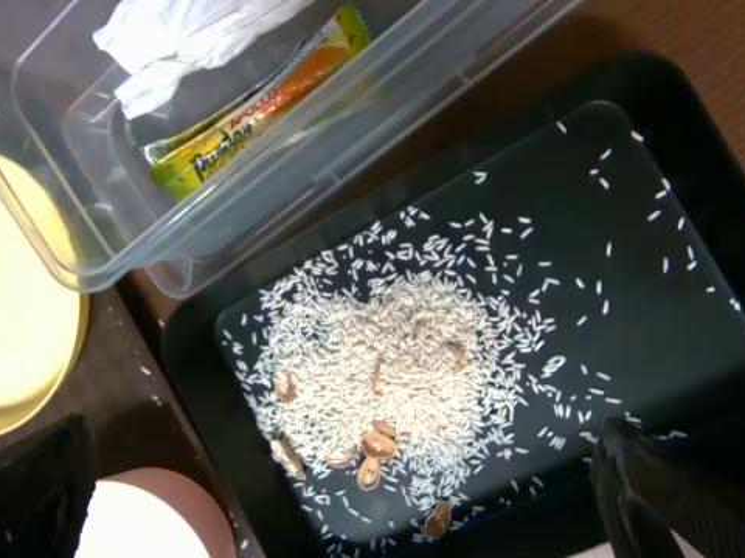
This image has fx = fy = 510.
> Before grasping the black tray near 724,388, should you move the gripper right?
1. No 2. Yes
2
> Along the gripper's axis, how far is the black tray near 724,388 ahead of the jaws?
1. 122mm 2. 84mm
1
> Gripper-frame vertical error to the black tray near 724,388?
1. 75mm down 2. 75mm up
1
